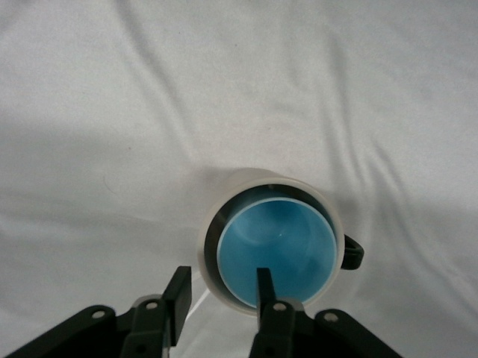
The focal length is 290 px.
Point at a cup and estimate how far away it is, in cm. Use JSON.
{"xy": [267, 220], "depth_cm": 25.8}
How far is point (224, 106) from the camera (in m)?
0.249
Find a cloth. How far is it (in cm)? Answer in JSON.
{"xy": [135, 102], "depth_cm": 24.2}
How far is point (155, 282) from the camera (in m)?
0.267
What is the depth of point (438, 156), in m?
0.273
